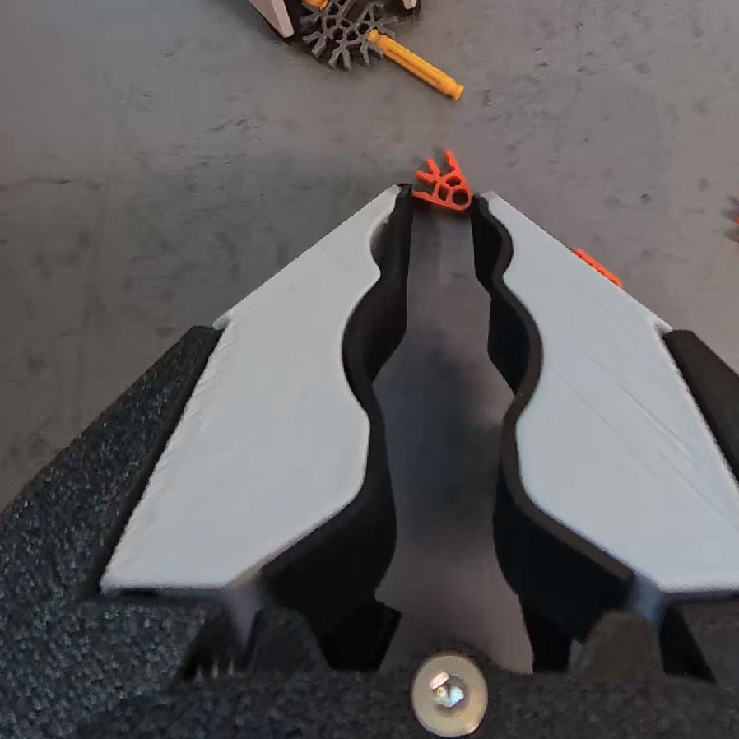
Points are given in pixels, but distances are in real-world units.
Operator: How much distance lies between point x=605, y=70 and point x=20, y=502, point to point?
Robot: The distance is about 0.141 metres.
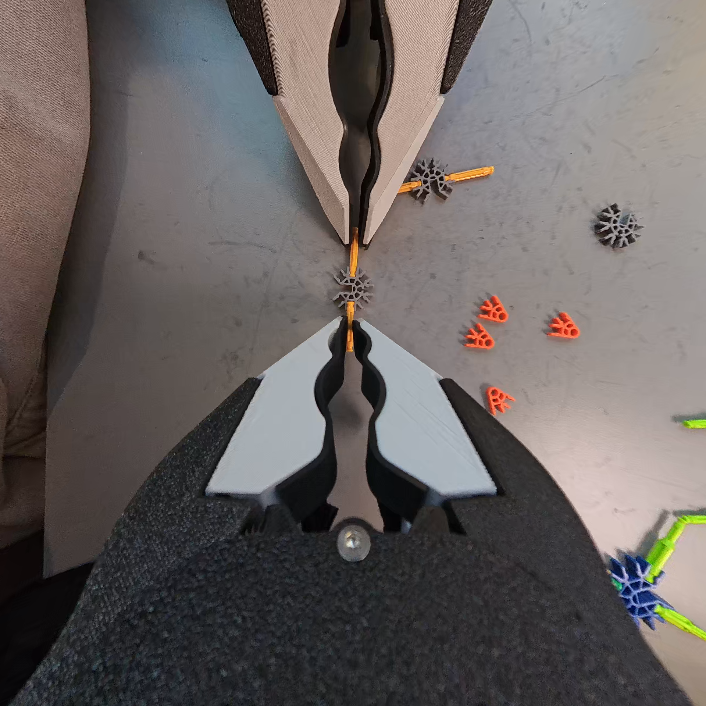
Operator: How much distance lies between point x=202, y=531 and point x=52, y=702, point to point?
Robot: The distance is about 0.024 metres.
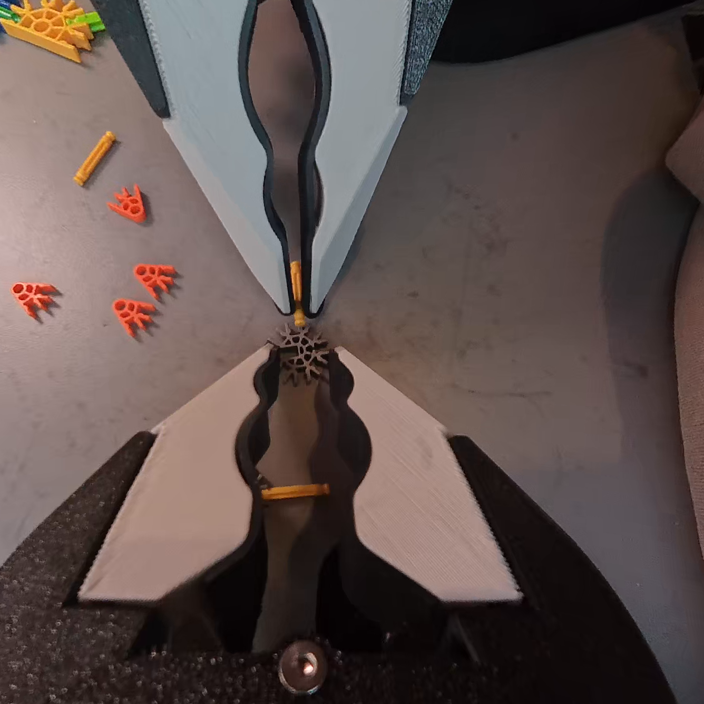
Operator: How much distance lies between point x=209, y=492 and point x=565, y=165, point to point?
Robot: The distance is about 0.195 metres.
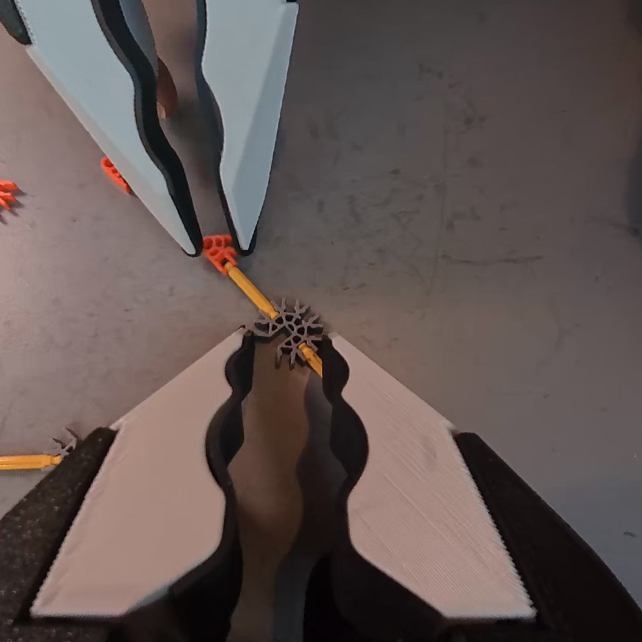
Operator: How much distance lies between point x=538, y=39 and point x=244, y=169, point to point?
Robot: The distance is about 0.153 metres.
